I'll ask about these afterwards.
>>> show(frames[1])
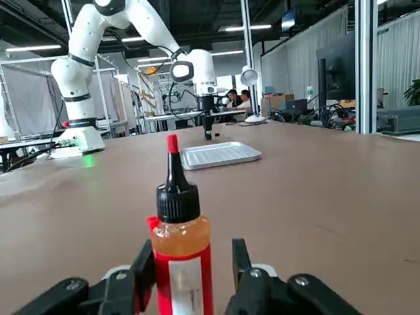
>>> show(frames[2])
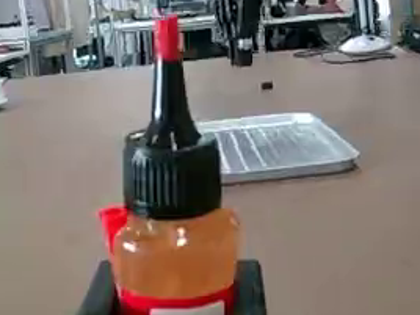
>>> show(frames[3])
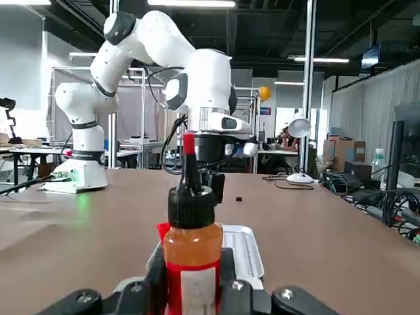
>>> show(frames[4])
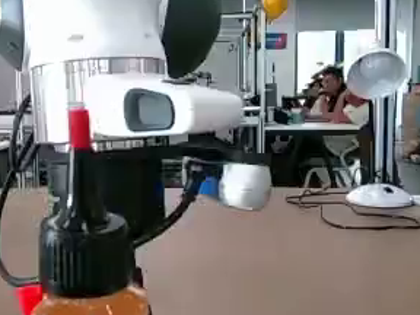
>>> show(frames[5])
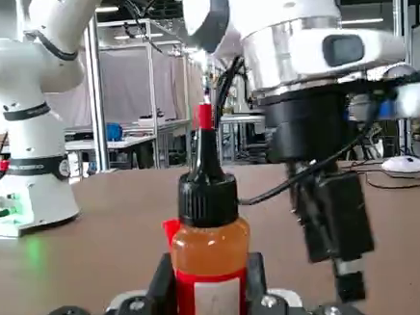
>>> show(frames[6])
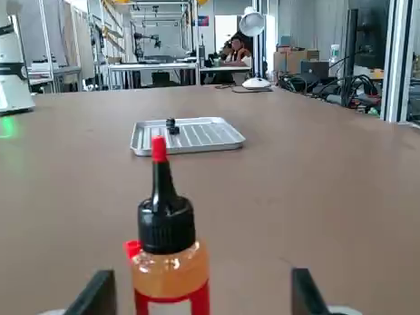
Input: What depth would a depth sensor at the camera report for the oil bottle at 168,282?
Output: It's roughly 5.3 inches from the lens.
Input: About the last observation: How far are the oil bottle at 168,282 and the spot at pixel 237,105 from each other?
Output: Around 39.0 inches, point to point.
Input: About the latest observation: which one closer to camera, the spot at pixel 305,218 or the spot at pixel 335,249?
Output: The closer one is the spot at pixel 335,249.
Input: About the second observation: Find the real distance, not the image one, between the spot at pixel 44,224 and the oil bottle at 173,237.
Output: 17.2 inches or so.
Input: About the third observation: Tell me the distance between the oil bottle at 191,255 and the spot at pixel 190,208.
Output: 0.8 inches or so.
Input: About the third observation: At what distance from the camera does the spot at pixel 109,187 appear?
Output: That's 46.0 inches.
